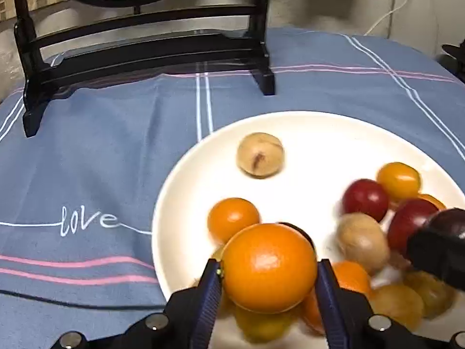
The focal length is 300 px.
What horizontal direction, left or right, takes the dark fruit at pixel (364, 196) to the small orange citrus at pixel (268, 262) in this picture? left
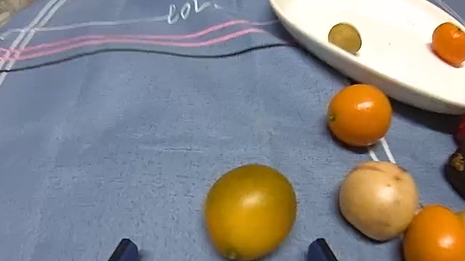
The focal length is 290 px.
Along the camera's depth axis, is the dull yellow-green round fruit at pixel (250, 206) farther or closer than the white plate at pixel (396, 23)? closer
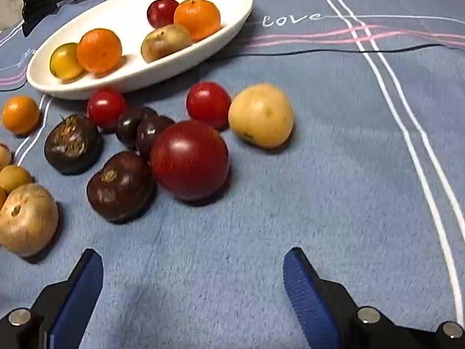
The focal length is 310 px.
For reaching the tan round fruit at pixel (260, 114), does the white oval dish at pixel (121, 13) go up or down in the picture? down
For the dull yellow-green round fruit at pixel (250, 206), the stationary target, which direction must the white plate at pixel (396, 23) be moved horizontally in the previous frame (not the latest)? left
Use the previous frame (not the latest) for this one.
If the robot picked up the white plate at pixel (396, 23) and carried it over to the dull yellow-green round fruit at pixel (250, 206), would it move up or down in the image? down
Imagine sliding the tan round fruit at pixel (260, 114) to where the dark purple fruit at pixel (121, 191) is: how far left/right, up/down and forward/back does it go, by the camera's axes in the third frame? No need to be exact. 3 in to the left, 2 in down, 0 in back
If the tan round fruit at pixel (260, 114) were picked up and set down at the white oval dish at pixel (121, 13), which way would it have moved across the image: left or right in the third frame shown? left
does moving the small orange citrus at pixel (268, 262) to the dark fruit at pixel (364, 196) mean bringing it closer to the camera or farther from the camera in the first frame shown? farther
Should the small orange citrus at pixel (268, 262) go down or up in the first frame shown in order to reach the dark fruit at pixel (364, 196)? up
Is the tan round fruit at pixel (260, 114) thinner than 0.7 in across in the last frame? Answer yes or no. no
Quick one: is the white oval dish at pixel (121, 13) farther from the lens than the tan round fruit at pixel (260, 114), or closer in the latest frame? farther
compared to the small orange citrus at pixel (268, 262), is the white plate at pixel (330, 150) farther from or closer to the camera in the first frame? farther
